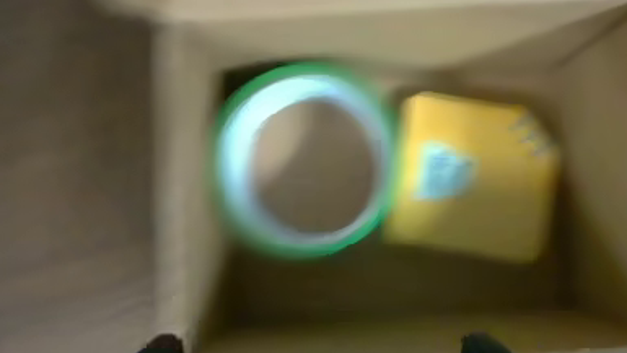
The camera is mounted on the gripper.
[request] Which of the spot at x=215, y=47 and the spot at x=285, y=171 is at the front, depth-wise?
a) the spot at x=215, y=47
b) the spot at x=285, y=171
[reply] a
[request] Which of the spot at x=489, y=90 and the spot at x=303, y=49 is at the front, depth-wise?
a) the spot at x=489, y=90
b) the spot at x=303, y=49
[reply] b
[request] Which of the spot at x=355, y=132 and the spot at x=429, y=339 is at the front, depth-wise?
a) the spot at x=355, y=132
b) the spot at x=429, y=339
[reply] b
[request] What's the camera depth reading for the spot at x=132, y=287?
a) 20.6 inches
b) 11.8 inches
c) 35.8 inches
[reply] b
[request] Any idea how far the spot at x=285, y=171 is from the spot at x=215, y=47?
a) 5.7 inches
b) 1.1 inches
c) 3.3 inches
d) 2.0 inches
[reply] c
[request] How far is it from the spot at x=303, y=49 over to the spot at x=355, y=132?
a) 2.6 inches
b) 1.3 inches
[reply] a
[request] Distance, the spot at x=132, y=287 to the spot at x=489, y=90?
a) 13.1 inches
b) 9.0 inches
[reply] b
